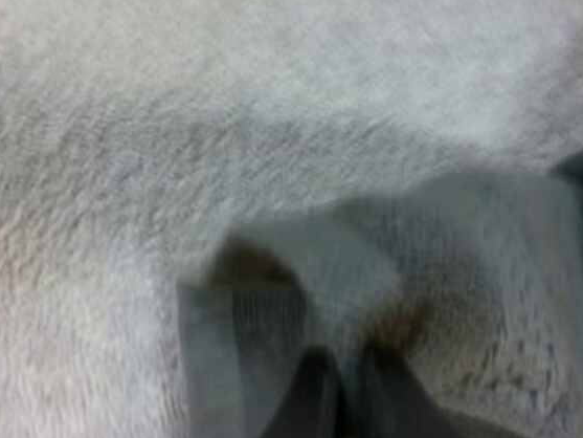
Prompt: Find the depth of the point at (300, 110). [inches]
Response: 8.6 in.

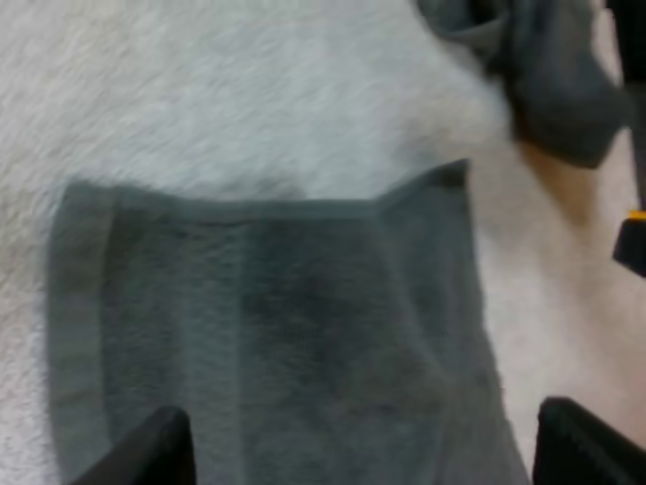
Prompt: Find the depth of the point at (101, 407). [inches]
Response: 8.1 in.

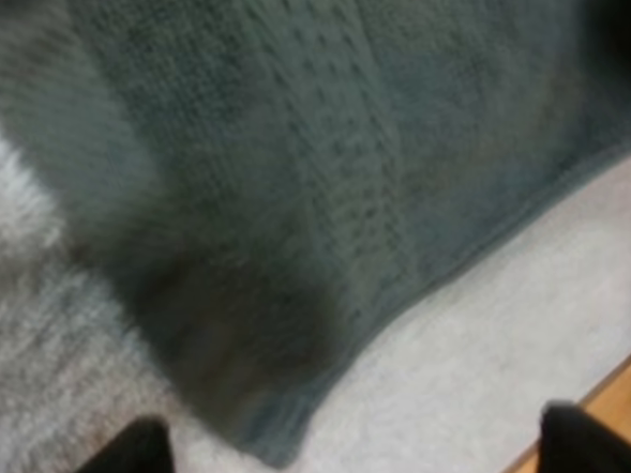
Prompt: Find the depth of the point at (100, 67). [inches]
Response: 4.0 in.

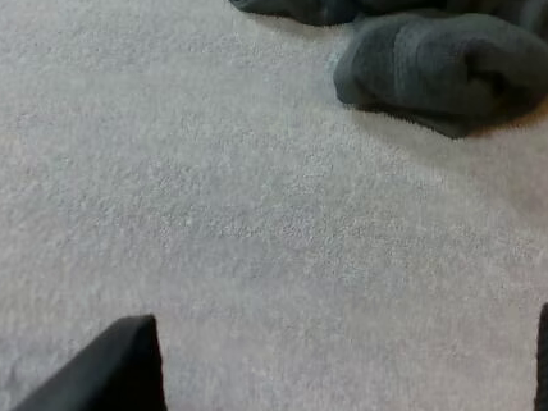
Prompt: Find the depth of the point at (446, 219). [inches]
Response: 16.7 in.

